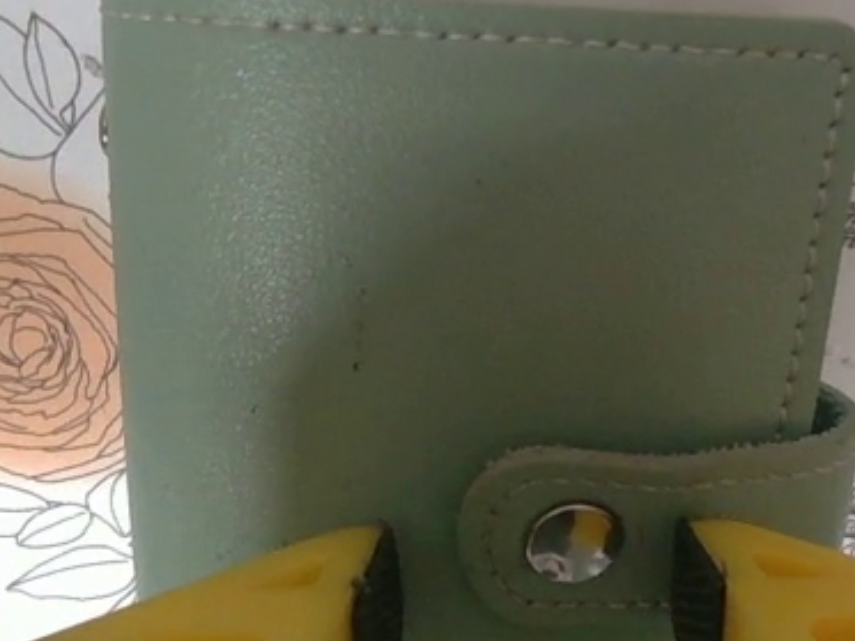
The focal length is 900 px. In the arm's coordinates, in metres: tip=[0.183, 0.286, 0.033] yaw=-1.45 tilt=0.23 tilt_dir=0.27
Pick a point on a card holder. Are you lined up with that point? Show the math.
Card holder: at (476, 246)
Spot straight below the gripper: (539, 564)
Gap right in the picture ≈ -0.006 m
Gap up in the picture ≈ 0.034 m
Picture right, in the arm's axes = (cos(yaw), sin(yaw)) = (cos(-1.45), sin(-1.45)) = (0.121, -0.993)
Picture up, in the arm's axes = (-sin(yaw), cos(yaw)) = (0.993, 0.121)
Move = gap right × picture right + gap up × picture up = -0.006 × (0.121, -0.993) + 0.034 × (0.993, 0.121) = (0.033, 0.010) m
New position = tip + move = (0.183, 0.286) + (0.033, 0.010) = (0.216, 0.296) m
Distance to move = √(0.033² + 0.010²) = 0.034 m
Lined up (within 0.02 m)? 0.034 ≥ 0.02, so no
